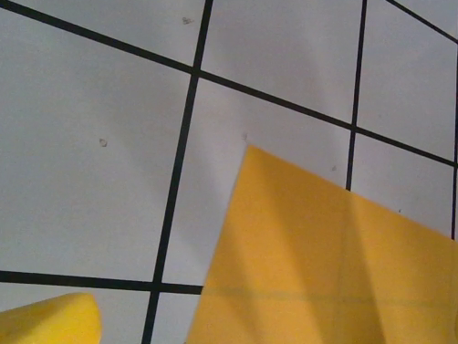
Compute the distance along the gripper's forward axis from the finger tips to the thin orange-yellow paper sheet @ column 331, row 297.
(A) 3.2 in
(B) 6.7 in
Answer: A
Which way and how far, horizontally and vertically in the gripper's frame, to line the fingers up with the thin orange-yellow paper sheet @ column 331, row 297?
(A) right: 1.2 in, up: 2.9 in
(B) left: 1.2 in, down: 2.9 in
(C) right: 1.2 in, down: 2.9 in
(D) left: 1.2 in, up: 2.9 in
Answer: C
